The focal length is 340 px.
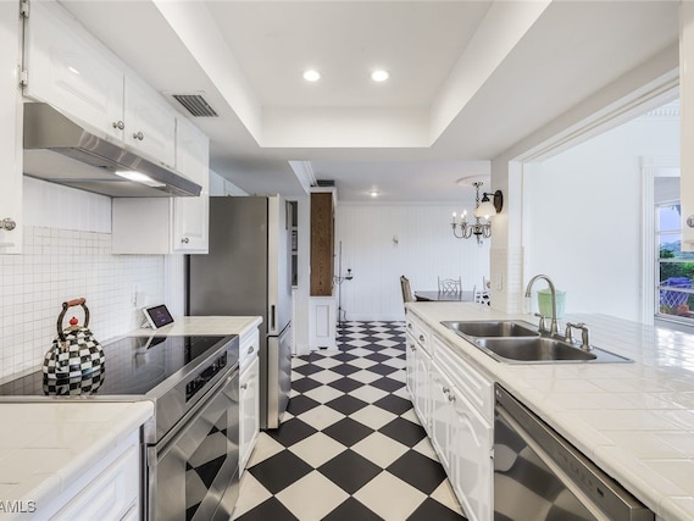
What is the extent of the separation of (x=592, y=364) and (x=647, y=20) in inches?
47.8

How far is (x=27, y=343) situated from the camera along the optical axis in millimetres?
1260

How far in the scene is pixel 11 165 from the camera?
0.86 meters

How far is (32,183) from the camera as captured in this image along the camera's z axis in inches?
51.1

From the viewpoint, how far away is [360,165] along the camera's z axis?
4.02 m

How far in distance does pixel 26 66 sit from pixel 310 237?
12.3ft

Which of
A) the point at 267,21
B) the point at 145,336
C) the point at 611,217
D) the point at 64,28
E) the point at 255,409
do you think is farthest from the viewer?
the point at 611,217

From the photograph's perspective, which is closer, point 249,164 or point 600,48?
point 600,48

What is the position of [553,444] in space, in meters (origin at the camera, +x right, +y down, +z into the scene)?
(0.57, 0.51, 0.94)

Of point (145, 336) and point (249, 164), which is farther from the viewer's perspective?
point (249, 164)

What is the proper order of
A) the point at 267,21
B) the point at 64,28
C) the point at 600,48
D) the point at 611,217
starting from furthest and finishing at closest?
1. the point at 611,217
2. the point at 267,21
3. the point at 600,48
4. the point at 64,28

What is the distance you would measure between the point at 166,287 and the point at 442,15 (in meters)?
2.24

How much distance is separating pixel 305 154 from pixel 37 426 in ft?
7.23

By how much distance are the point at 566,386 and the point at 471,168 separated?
141 inches

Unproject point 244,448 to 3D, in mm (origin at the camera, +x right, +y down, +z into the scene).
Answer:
(-599, 1096, 1957)

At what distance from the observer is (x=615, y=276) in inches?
105

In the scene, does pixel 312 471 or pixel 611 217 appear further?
pixel 611 217

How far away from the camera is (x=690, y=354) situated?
147cm

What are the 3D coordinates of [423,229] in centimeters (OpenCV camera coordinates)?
(151, -61, 668)

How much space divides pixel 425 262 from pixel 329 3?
18.6ft

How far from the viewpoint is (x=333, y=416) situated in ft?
8.83

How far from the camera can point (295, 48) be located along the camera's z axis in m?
1.71

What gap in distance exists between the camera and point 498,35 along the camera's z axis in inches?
53.8
